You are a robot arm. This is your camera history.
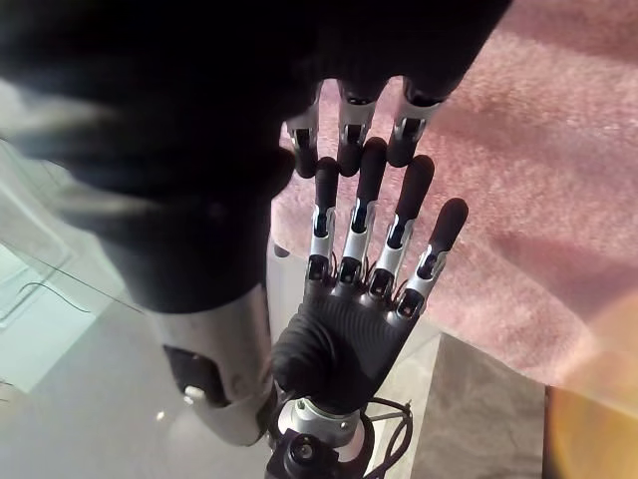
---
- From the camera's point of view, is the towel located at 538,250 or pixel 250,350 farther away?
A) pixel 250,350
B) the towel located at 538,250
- B
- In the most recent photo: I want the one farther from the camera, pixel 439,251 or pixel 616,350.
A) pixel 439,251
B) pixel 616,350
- B
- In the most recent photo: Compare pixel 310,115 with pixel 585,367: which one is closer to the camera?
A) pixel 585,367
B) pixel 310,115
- B
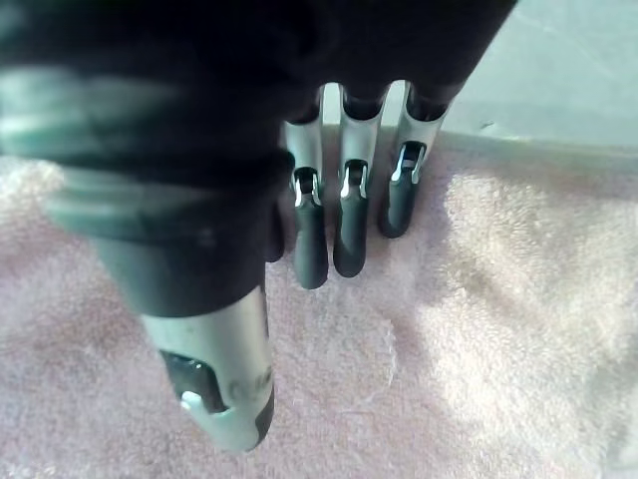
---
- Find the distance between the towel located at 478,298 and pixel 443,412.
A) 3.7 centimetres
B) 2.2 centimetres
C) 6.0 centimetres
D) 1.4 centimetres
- C
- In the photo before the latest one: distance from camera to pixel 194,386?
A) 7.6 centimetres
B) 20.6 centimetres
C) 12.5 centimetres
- A
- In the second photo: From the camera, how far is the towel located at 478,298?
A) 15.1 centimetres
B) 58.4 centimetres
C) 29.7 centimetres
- A
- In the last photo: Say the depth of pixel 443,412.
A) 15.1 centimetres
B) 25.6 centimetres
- A
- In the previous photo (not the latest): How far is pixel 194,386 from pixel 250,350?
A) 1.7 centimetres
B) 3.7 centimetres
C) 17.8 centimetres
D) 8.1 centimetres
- A
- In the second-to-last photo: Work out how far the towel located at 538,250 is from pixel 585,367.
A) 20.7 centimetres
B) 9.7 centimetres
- B
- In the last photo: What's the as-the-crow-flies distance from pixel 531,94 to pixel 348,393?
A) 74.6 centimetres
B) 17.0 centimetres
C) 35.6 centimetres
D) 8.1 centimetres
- B
